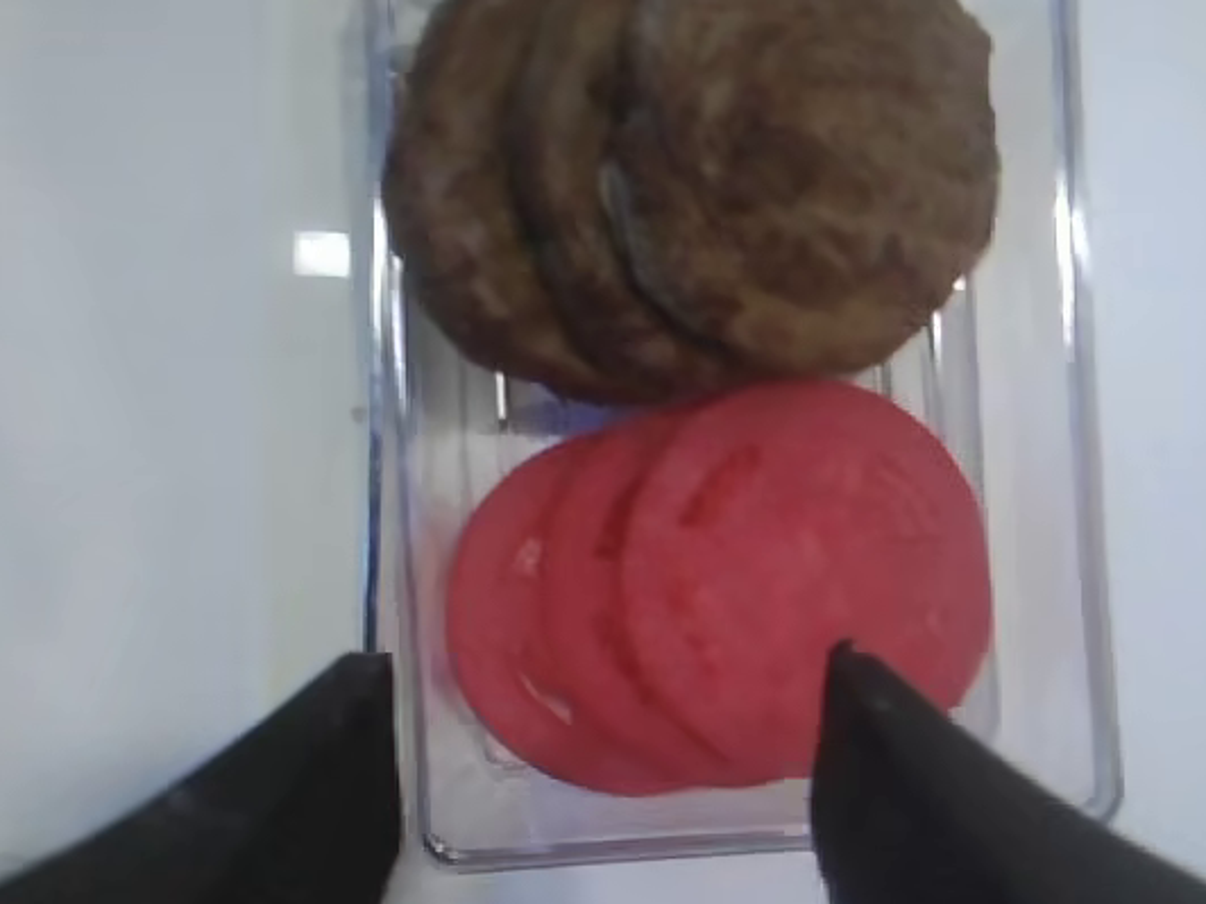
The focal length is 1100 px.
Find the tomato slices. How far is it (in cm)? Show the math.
Location: (726, 581)
Opposite edges: (442, 646), (984, 544)
Apparent size = √((984 − 442)² + (646 − 544)²) = 552 px
True size ≈ 11.8 cm
Distance from the camera = focal length × true size / apparent size = 1100 × 11.8 / 552 = 23.5 cm
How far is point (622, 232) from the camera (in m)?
0.20
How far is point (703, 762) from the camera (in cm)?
23.3
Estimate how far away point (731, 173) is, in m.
0.20
